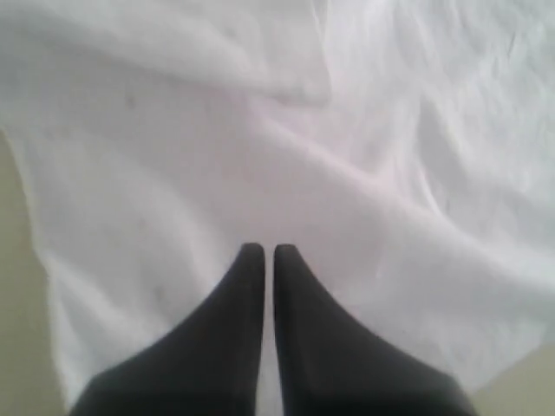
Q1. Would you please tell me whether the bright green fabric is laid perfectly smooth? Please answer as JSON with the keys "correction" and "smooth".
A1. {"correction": "The fabric is white, not bright green.", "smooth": false}

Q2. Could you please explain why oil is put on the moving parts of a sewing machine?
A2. Oil reduces friction and wear so that the parts move smoothly.

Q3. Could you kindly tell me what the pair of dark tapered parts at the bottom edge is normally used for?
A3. Gripping and picking up objects

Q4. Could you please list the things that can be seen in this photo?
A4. There is a rumpled piece of white fabric on a beige surface, with two black gripper fingers at the bottom edge.

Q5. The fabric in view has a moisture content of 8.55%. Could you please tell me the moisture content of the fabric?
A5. 8.55%

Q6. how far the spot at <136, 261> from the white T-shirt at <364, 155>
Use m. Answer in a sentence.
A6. The vector from the spot at <136, 261> to the white T-shirt at <364, 155> has a length of 0.111 m.

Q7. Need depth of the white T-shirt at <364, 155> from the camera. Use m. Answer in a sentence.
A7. The estimated depth of the white T-shirt at <364, 155> from the camera is 0.201 m.

